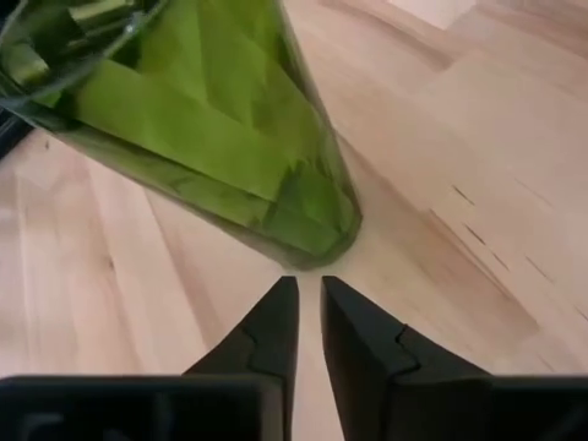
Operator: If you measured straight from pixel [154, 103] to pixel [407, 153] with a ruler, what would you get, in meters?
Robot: roughly 0.161 m
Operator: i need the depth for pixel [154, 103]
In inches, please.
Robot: roughly 3.9 in
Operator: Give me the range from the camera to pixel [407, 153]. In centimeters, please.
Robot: roughly 22.6 cm
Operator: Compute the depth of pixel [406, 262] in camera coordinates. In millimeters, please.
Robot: roughly 198 mm
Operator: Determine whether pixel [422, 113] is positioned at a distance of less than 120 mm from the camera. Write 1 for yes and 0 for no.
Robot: 0
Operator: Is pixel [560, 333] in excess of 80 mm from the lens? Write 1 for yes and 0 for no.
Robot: 1
